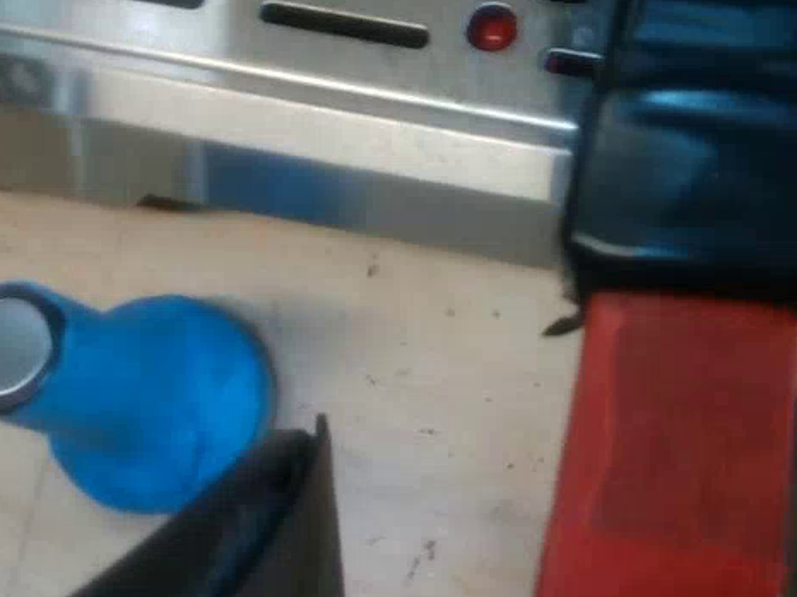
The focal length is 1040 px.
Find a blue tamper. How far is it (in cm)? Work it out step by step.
Pixel: (144, 394)
Edges: (119, 510), (137, 300)
Apparent size = √((137 − 119)² + (510 − 300)²) = 211 px
Actual size ≈ 4.6 cm
Distance = focal length × actual size / apparent size = 1040 × 4.6 / 211 = 22.7 cm
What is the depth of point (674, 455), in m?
0.094
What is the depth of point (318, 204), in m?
0.220
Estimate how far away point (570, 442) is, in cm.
9.6
